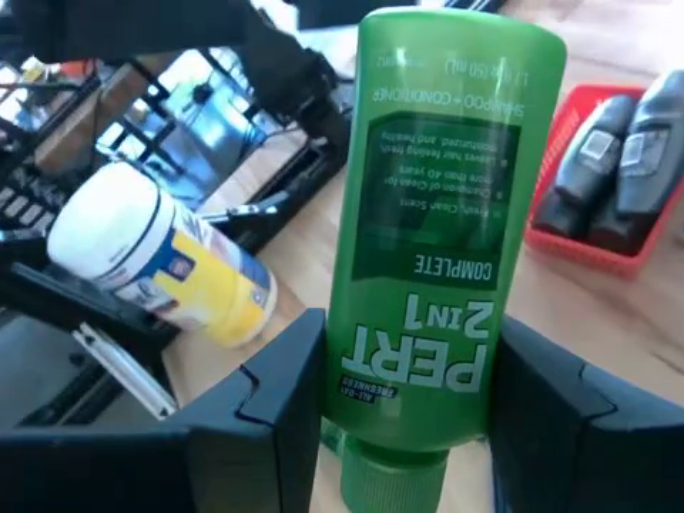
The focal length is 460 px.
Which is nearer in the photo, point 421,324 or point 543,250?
point 421,324

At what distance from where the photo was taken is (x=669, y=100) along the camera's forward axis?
313mm

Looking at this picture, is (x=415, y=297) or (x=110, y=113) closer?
(x=415, y=297)

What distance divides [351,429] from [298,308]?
0.439 m

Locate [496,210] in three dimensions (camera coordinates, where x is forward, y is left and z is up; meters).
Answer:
(0.076, -0.026, 0.008)

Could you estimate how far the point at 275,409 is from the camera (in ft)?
0.206

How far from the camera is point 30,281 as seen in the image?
1.609 ft

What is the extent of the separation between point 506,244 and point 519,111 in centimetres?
2.2

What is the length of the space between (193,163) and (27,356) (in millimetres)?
1551

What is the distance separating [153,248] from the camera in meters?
0.419

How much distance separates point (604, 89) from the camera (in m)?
0.382

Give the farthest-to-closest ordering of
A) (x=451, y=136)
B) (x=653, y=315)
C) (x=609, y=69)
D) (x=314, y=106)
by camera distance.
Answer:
(x=314, y=106), (x=609, y=69), (x=653, y=315), (x=451, y=136)

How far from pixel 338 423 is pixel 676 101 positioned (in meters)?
0.352

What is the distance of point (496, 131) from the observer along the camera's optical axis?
7.2 centimetres

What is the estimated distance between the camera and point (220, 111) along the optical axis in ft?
9.517

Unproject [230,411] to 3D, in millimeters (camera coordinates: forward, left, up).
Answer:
(62, 15, -20)

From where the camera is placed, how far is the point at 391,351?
0.081 m

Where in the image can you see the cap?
(388, 478)
